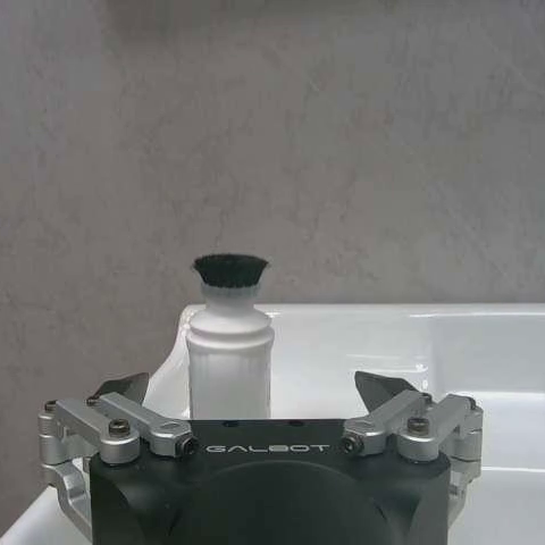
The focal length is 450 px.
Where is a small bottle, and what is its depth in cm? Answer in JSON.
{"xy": [229, 334], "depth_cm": 18.2}
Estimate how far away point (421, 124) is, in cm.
34.7
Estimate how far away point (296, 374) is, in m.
0.36
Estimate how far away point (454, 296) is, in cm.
36.7
